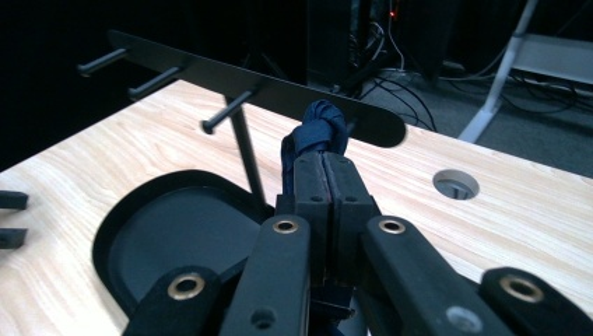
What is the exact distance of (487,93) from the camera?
5.306 feet

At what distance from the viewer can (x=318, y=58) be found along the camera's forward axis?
1484mm

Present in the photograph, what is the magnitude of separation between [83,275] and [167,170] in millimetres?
159

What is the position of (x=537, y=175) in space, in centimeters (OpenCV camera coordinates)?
(28.0, 0.9, 34.9)

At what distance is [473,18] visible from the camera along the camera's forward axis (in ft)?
5.304

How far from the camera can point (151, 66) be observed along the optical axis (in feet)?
0.774

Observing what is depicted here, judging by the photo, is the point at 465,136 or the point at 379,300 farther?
the point at 465,136

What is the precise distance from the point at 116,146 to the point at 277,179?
279mm

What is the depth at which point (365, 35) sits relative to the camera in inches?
65.75

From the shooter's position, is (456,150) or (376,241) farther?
(456,150)

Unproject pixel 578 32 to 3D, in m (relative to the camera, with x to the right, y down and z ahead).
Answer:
(1.223, -0.584, 1.314)

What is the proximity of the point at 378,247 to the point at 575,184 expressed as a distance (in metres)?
0.398

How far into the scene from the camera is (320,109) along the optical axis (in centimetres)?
13.9

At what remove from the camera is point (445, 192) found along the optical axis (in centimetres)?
35.3

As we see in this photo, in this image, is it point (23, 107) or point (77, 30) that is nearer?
point (23, 107)

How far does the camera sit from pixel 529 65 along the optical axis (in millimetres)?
1263

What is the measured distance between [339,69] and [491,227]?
134.0cm

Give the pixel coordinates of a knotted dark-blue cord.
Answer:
[318, 133]
